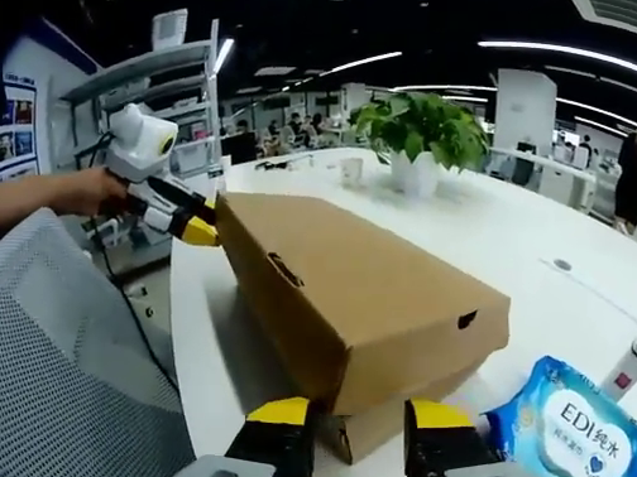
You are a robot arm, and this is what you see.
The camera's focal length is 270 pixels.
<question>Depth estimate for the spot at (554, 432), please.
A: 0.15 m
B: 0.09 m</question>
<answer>B</answer>
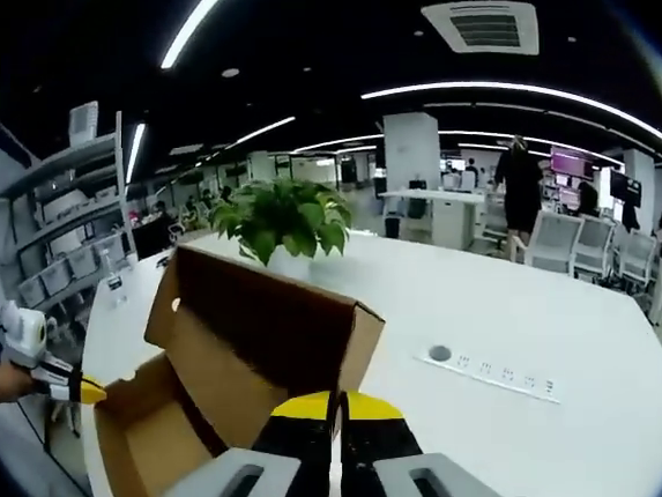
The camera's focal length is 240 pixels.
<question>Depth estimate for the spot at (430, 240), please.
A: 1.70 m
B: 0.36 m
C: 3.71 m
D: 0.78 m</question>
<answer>C</answer>
